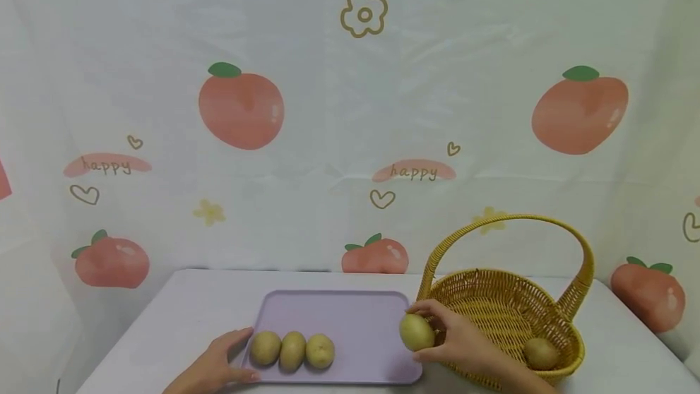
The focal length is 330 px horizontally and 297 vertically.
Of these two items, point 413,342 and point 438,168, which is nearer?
point 413,342

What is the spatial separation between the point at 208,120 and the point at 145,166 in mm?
180

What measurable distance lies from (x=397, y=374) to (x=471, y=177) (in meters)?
0.42

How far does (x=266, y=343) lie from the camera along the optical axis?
0.55 metres

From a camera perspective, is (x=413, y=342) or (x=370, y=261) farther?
(x=370, y=261)

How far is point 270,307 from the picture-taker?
0.65m

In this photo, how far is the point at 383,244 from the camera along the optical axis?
0.74m

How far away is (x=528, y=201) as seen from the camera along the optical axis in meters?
0.68

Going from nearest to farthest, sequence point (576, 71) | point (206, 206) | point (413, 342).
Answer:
point (413, 342), point (576, 71), point (206, 206)

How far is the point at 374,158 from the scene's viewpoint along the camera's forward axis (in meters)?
0.63

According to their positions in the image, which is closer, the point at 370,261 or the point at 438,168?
the point at 438,168

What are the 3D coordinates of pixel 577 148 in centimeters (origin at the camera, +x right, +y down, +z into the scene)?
(41.9, -9.9, 61.1)

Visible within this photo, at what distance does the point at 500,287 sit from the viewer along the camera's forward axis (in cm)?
67.6

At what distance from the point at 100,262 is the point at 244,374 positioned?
49.5cm

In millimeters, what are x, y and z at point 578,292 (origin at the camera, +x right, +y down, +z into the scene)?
(369, 172, 530)

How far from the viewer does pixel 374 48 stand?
553 millimetres

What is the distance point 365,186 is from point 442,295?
0.29 m

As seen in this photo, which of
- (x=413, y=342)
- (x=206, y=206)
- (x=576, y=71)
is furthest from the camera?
(x=206, y=206)

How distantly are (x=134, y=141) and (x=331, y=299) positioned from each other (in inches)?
20.39

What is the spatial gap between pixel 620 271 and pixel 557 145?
0.37 m

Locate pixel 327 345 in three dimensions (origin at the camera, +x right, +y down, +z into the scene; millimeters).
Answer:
(-38, 276, 546)

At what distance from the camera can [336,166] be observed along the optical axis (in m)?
0.64

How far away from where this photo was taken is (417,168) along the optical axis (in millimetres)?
651
